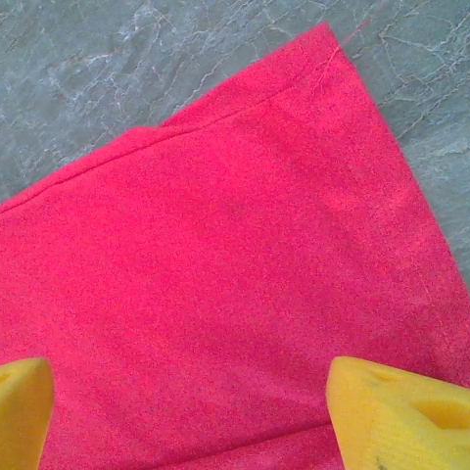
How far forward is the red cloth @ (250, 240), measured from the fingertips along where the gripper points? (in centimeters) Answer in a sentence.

For the fingertips to be even with the red cloth @ (250, 240), the arm must advance 8.9 centimeters.

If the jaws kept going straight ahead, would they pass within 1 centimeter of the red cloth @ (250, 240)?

nope

